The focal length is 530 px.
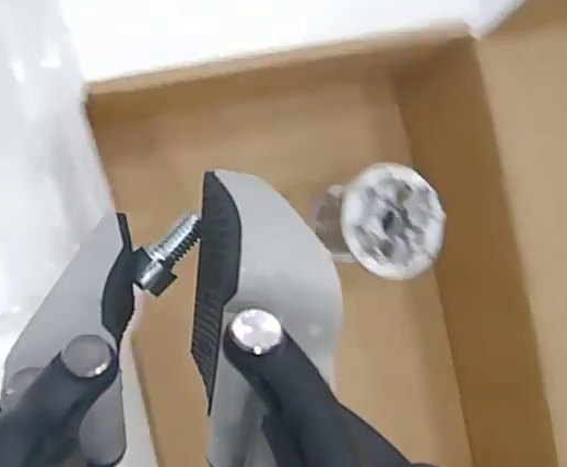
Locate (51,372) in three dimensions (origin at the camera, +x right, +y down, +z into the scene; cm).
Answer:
(-3.6, 2.3, 8.0)

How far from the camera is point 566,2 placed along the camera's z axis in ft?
0.88

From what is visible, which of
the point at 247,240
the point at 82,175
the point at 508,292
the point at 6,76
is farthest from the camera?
the point at 508,292

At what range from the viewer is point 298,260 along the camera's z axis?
3.96 inches

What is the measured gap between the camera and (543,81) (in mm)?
281

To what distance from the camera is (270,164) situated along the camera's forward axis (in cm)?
31.5

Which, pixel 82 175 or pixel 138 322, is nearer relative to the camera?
pixel 82 175

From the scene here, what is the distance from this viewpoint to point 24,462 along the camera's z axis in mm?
67

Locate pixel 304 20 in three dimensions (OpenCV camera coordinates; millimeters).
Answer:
(14, -127, 323)

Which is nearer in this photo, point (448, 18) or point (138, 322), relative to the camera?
point (138, 322)

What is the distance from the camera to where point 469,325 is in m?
0.34

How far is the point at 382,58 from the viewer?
28.1 centimetres

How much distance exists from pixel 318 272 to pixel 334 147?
23.7cm

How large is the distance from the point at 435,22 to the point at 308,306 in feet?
1.03

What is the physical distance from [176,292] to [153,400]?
6.1cm

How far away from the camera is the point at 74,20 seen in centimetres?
27.3

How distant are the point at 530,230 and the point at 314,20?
17.0cm
